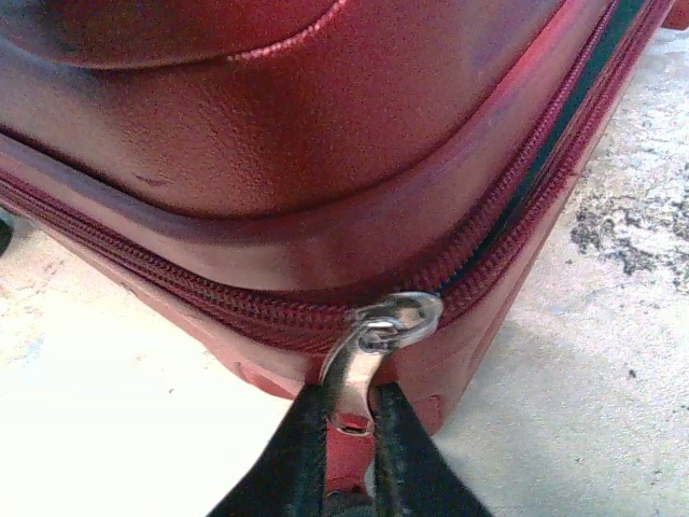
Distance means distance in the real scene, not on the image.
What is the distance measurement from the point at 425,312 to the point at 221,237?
0.043 m

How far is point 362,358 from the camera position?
0.286 ft

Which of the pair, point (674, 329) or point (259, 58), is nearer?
point (259, 58)

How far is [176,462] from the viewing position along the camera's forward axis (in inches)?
7.97

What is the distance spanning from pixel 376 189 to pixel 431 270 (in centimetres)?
2.6

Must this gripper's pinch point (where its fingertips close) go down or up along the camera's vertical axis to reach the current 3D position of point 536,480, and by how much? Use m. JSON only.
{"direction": "down", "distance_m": 0.063}

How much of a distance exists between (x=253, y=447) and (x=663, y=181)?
281 millimetres

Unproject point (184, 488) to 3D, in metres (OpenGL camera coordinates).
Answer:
(-0.075, -0.109, -0.195)

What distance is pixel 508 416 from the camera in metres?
0.194

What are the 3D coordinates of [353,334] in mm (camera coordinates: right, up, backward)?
(2, -16, -85)

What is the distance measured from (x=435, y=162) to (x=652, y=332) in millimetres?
198

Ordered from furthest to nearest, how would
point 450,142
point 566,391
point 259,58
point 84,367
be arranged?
point 84,367, point 566,391, point 450,142, point 259,58

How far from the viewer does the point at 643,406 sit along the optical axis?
18.8 centimetres

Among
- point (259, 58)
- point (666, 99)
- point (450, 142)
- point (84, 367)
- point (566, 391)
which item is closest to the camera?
point (259, 58)

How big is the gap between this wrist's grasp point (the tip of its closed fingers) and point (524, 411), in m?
0.133

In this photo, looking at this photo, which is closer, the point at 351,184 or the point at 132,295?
the point at 351,184

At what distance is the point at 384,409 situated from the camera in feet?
0.249

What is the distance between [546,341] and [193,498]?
0.607 feet

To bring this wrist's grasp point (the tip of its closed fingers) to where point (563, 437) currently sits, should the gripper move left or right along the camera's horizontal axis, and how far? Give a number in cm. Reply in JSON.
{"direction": "right", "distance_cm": 9.6}

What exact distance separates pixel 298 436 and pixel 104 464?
0.193 m

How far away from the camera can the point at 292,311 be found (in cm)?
8.5

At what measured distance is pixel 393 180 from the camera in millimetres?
70

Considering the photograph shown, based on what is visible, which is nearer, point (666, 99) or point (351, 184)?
point (351, 184)

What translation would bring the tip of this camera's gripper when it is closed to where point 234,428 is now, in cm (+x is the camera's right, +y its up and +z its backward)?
(-5.6, -5.3, -11.3)

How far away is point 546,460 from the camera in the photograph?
7.14 inches

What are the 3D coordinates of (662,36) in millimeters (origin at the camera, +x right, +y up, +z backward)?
(255, 176, -335)

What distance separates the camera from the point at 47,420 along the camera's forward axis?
0.734ft
